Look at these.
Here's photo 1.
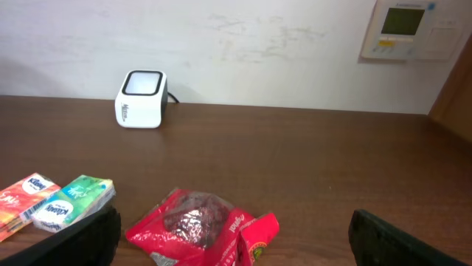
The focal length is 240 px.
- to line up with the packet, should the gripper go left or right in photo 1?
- left
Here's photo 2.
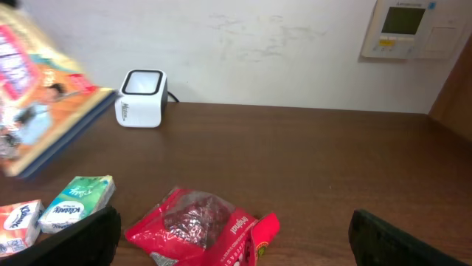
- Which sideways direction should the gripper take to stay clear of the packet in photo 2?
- right
